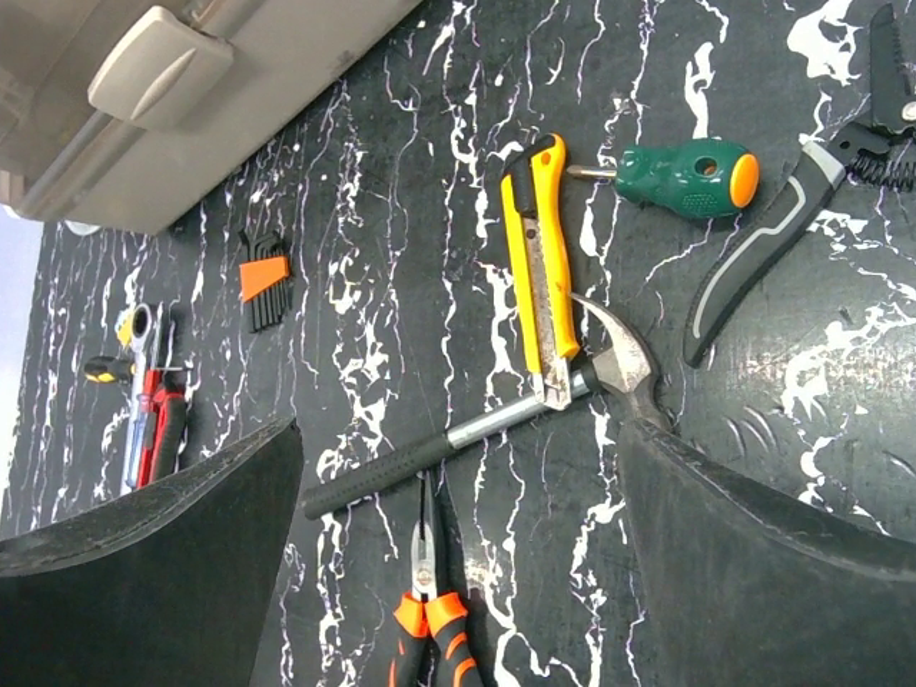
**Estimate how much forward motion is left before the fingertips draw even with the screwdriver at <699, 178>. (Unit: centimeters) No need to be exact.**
14

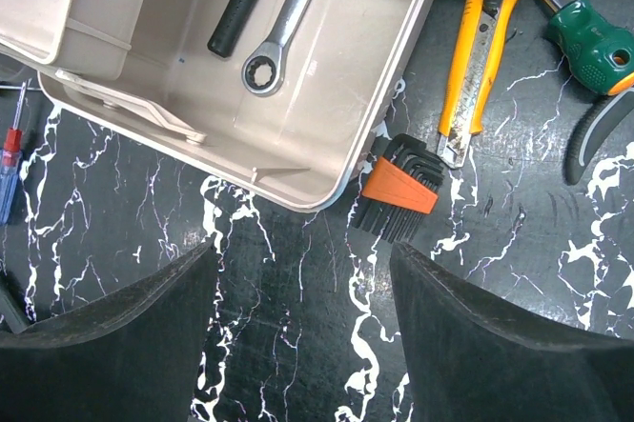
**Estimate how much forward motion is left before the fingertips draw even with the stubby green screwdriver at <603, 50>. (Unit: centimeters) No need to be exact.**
13

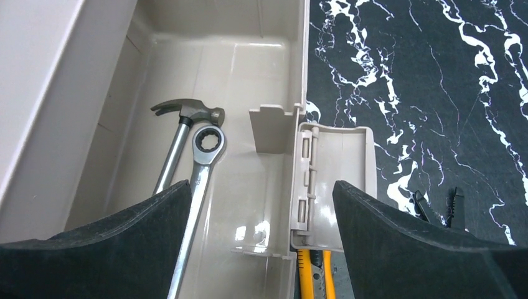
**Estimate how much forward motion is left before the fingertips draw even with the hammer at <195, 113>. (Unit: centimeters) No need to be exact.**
14

